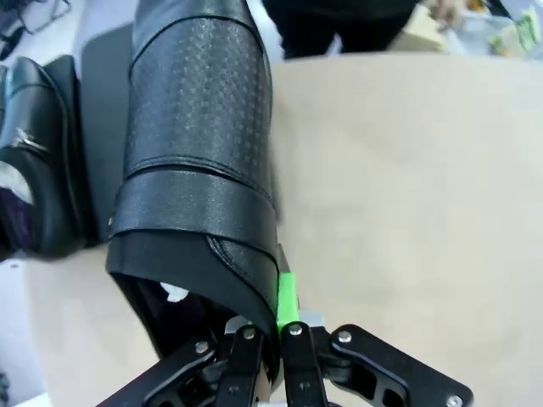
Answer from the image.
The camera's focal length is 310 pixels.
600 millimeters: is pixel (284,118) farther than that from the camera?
no
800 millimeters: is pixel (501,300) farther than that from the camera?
no
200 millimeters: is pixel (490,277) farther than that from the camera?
yes
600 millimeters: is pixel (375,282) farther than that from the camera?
no
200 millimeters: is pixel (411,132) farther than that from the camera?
yes
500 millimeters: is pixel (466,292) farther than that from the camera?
no
